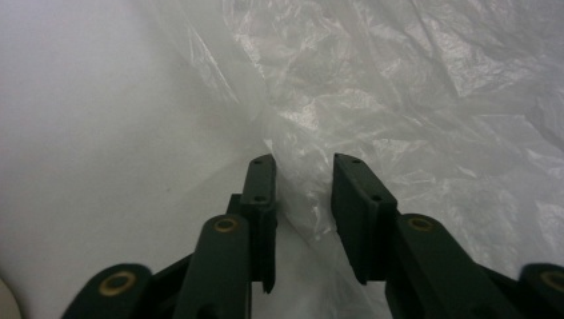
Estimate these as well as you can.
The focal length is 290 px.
1. How far away does pixel (204, 86) sit from the point where this was shot?
A: 12.6 cm
B: 25.3 cm
A
2. Could you estimate how far pixel (188, 108) is from the camera?
A: 6.2 cm
B: 8.7 cm
C: 12.3 cm
C
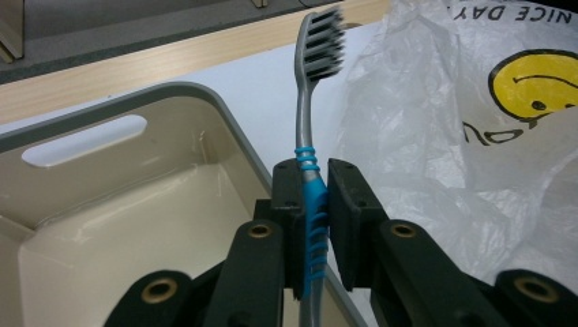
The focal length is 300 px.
3. How far away does pixel (100, 71) sit from the point where this was shot?
A: 69.5 cm
B: 38.1 cm
B
4. Could you estimate how far pixel (98, 19) is from the camera?
A: 529.0 cm
B: 288.7 cm
C: 157.5 cm
D: 969.5 cm
C
